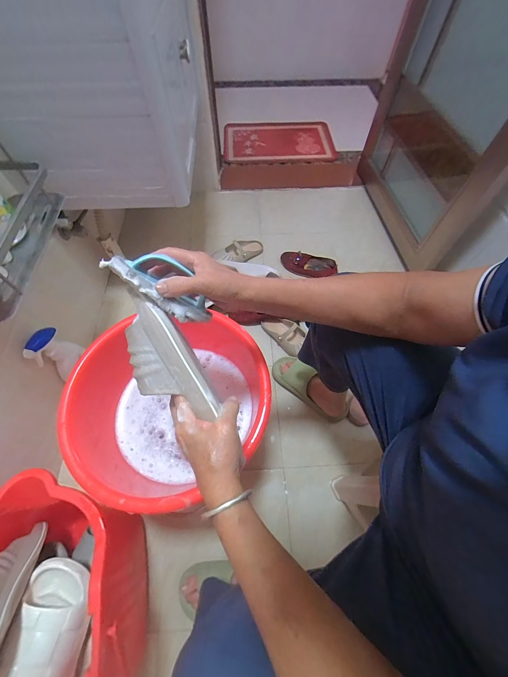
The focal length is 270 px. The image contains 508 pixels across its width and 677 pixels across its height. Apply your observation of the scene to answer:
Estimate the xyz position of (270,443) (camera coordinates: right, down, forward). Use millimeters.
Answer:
(46, 297, 754)

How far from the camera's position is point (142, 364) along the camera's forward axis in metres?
0.302

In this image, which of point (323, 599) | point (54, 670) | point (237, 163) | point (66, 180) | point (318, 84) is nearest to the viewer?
point (323, 599)

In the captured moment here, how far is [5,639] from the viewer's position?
40.1 cm

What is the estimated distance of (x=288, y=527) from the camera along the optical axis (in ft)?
2.131

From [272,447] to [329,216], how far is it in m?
1.026

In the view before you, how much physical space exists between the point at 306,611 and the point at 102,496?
1.037 feet

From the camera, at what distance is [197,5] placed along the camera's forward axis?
82.7 cm

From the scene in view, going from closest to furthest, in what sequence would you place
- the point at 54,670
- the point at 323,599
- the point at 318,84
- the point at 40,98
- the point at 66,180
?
the point at 323,599, the point at 54,670, the point at 40,98, the point at 66,180, the point at 318,84

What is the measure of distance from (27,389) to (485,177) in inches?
49.70

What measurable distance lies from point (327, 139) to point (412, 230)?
864mm

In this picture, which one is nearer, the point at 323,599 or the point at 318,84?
the point at 323,599

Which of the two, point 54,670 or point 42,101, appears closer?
point 54,670

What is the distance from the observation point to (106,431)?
21.85 inches

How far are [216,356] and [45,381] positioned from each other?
43.1 cm

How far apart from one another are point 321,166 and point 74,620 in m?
1.788

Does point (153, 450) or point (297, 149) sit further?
point (297, 149)

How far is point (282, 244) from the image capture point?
3.761 feet

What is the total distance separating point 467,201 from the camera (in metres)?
0.761

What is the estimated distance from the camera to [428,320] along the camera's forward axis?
1.064ft

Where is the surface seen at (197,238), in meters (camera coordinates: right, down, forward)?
(-0.237, -0.420, 1.117)

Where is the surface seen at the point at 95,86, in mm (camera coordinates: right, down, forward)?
(-281, -446, 472)

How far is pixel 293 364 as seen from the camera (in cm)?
81.0
